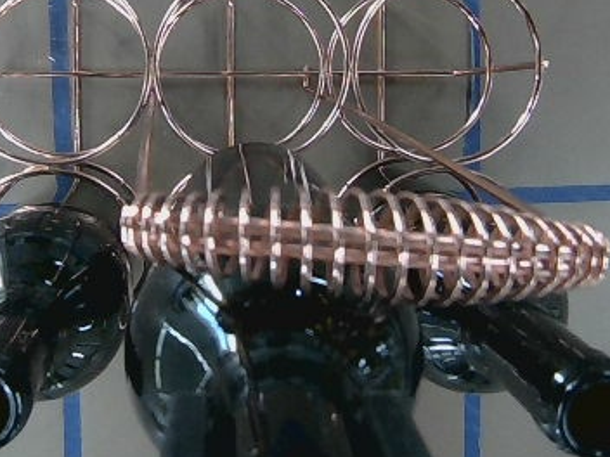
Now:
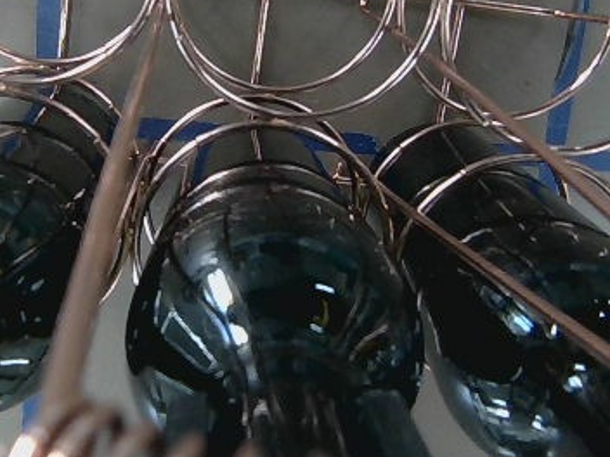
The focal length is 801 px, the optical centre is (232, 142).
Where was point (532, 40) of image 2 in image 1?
[439, 101]
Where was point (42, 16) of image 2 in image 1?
[57, 127]
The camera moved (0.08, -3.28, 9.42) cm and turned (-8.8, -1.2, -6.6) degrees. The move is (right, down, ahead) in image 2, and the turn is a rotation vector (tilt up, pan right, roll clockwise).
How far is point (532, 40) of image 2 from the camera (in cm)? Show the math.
In image 1: (439, 101)
Lens distortion: small
Without the rotation = (439, 101) rotated by (8.8, 1.2, 6.6) degrees = (471, 1)
Disparity in x = 471 - 532 = -61 px
Pixels from centre = 471 - 232 = 239 px
Depth = (focal length × move right - pixels from centre × move ahead) / disparity = (801 × 0.08 - 239 × 9.42) / (-61) = (64.08 - 2251.38) / (-61) = -2187.3 / (-61) = 35.9 cm
